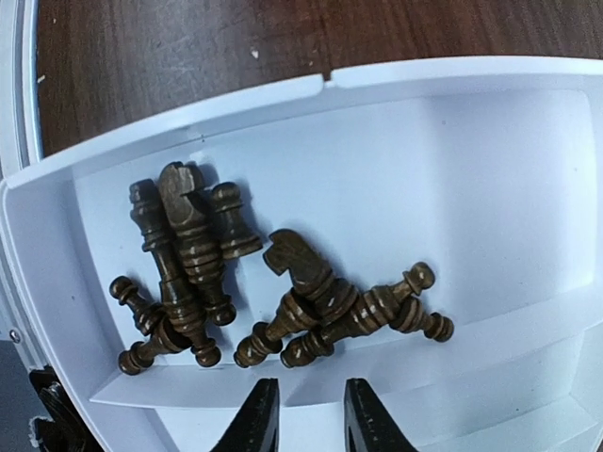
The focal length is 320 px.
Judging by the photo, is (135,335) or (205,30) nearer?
(205,30)

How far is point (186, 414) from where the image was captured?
145 mm

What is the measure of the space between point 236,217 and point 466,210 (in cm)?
8.9

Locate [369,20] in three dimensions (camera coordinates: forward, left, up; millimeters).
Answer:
(108, -25, 81)

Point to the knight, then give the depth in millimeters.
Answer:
[300,265], 112 millimeters

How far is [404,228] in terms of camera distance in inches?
4.68

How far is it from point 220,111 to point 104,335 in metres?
0.129

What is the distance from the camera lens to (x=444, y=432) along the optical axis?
14.1 centimetres

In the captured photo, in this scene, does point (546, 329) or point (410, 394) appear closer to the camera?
point (546, 329)

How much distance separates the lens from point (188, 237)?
10.9 cm

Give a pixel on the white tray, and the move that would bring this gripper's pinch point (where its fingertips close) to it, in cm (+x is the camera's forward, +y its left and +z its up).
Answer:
(491,170), offset (2.1, -7.3, 7.6)

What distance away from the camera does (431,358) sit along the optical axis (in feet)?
0.368

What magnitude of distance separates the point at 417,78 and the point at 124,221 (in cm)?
12.5

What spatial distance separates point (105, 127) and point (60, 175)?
35mm

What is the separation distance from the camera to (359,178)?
116 millimetres

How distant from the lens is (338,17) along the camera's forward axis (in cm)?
10.8

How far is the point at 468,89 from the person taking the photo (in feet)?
0.324

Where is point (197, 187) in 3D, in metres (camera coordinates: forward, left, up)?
(0.110, 0.039, 0.013)
